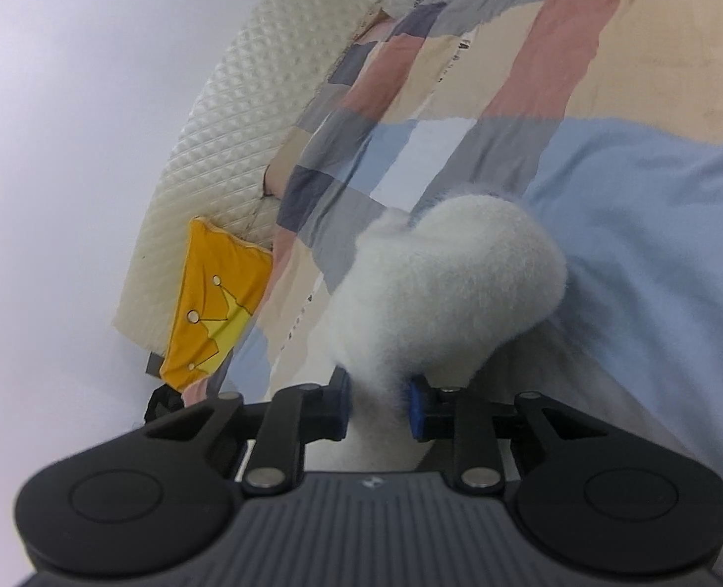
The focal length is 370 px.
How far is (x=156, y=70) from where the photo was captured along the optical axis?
3.247 feet

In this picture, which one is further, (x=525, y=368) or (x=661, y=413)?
(x=525, y=368)

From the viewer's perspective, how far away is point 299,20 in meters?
0.940

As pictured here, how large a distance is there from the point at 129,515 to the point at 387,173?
0.606 meters

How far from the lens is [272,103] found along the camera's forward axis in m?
1.046

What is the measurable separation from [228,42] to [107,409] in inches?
65.95

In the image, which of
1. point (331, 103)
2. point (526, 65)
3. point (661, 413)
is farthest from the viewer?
point (331, 103)

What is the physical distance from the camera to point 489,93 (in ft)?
1.342

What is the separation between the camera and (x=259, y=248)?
1136 mm

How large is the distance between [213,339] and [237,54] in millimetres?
943

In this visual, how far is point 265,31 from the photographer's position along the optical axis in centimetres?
94.2

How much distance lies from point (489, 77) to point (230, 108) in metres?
0.911

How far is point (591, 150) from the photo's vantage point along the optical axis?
0.217 meters

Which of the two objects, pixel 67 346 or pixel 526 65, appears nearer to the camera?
pixel 526 65

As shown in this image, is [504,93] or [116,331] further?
[116,331]

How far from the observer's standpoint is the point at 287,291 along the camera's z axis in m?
0.850

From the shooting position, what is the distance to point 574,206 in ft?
0.722

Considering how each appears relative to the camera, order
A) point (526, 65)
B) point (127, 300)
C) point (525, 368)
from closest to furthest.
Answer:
point (525, 368) → point (526, 65) → point (127, 300)

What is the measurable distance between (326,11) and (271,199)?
669 mm

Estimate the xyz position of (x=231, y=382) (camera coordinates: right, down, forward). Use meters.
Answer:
(-0.347, 0.237, 0.917)

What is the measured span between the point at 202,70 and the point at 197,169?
367 millimetres

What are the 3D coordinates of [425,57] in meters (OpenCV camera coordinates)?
(0.132, -0.500, 0.655)

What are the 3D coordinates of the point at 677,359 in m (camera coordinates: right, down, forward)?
(0.146, 0.032, 0.122)
